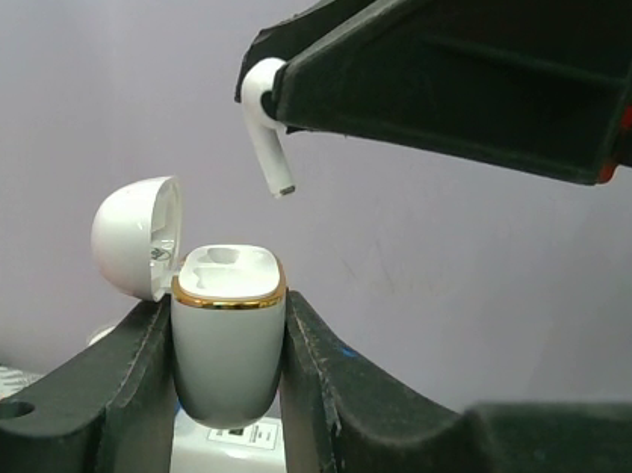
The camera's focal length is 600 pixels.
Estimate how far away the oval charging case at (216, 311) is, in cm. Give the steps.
Physical span ≈ 5.0 cm
Edge pixels: (138, 181), (271, 401)
Span in pixels = √((271 - 138)² + (401 - 181)²) = 257 px
Distance = focal length × physical span / span in pixels = 600 × 5.0 / 257 = 11.7 cm
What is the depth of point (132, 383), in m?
0.088
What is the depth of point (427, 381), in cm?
71.9
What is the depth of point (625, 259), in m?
0.626
